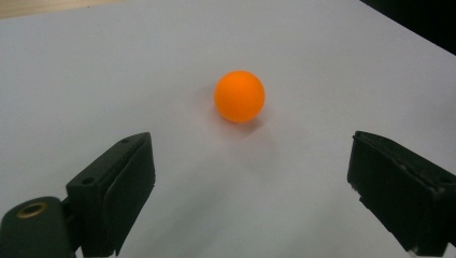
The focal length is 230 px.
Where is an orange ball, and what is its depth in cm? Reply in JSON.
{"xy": [240, 89], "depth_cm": 16.7}
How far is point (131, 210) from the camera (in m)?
0.077
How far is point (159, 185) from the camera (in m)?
0.153
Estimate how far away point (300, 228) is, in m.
0.152
